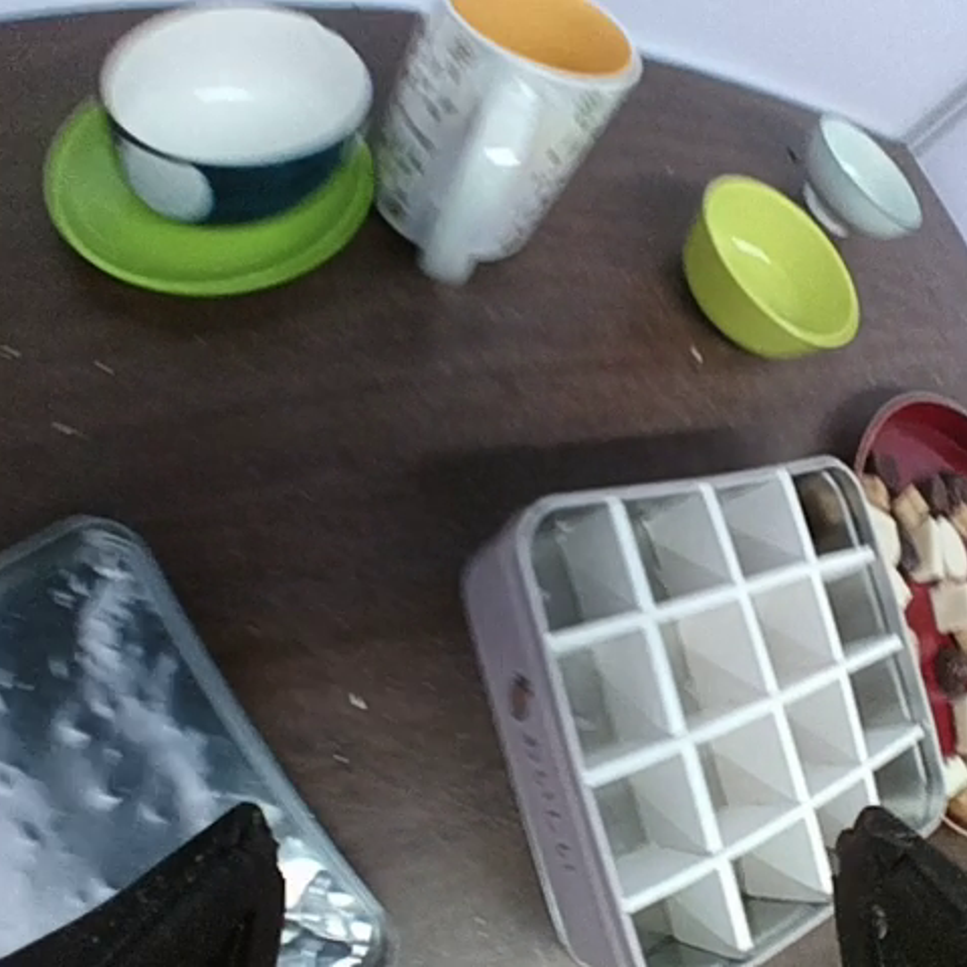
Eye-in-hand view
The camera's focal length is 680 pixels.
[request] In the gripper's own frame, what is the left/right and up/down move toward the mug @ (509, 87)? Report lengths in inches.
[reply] Aligning the claw with the mug @ (509, 87) in the end effector's frame takes 0.7 in to the left and 5.3 in up.
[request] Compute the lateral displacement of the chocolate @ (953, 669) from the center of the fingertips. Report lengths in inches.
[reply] About 9.4 in to the right.
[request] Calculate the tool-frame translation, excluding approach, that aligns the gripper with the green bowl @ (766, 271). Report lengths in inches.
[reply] You'd move 5.1 in to the right and 2.2 in up.
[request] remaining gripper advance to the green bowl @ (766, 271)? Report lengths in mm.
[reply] About 363 mm, forward only.
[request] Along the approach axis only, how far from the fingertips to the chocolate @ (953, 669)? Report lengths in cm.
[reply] About 21.9 cm along the axis.
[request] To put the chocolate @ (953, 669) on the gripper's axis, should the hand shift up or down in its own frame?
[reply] To aim directly at the chocolate @ (953, 669), the end effector must shift, in its own frame, down.
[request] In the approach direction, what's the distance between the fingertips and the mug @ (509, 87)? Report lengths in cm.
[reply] 19.1 cm.
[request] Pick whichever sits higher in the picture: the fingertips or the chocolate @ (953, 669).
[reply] In the picture, the chocolate @ (953, 669) appears higher than the fingertips.
